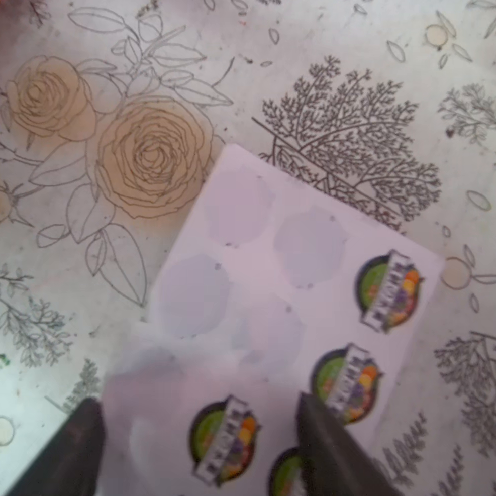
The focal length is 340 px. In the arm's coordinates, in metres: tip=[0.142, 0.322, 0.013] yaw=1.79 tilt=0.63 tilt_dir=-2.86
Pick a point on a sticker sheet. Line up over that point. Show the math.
Sticker sheet: at (292, 292)
Where the gripper would land: (200, 413)
Gap right in the image ≈ 0.028 m
Gap up in the image ≈ 0.034 m
Image right, in the arm's axes = (cos(yaw), sin(yaw)) = (cos(1.79), sin(1.79)) = (-0.217, 0.976)
Image up, in the arm's axes = (-sin(yaw), cos(yaw)) = (-0.976, -0.217)
Move = gap right × image right + gap up × image up = 0.028 × (-0.217, 0.976) + 0.034 × (-0.976, -0.217) = (-0.039, 0.020) m
New position = tip + move = (0.142, 0.322) + (-0.039, 0.020) = (0.103, 0.342) m
Length of the move = √((-0.039)² + 0.020²) = 0.044 m
Already lined up (within 0.02 m)? 0.044 ≥ 0.02, so no
